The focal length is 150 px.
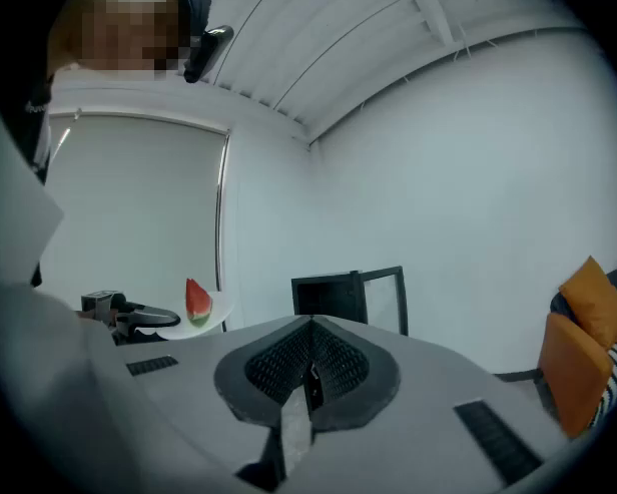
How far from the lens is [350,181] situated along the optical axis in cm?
138.5

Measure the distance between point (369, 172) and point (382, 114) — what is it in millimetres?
624

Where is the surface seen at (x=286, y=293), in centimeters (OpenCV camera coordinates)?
(-18.2, 38.9, 124.4)

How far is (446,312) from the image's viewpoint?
0.783 m

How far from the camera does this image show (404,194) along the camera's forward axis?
1013 millimetres

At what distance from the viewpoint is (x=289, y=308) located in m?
1.231

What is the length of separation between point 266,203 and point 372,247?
98.8 cm

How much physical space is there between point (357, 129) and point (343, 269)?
1.452 m

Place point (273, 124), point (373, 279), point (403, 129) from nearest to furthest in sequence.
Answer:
point (373, 279) → point (403, 129) → point (273, 124)

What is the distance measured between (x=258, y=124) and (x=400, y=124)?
1.423 metres

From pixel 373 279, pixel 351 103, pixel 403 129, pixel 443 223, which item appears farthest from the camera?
pixel 351 103

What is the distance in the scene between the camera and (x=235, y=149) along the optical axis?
1150 mm

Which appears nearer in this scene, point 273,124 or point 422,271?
point 422,271

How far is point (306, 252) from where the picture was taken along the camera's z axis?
1.459 m

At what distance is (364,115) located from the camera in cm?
120.6

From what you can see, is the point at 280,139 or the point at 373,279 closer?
the point at 373,279

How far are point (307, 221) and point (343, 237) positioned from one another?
39.4 cm

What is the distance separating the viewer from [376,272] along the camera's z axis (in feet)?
2.311

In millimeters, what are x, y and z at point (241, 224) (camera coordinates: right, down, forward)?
(-512, -167, 1103)

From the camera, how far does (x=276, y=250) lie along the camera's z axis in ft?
4.140

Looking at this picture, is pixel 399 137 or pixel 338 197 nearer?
pixel 399 137

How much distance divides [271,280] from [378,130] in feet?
5.403

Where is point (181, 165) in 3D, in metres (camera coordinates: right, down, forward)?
(-1.107, -0.697, 0.994)
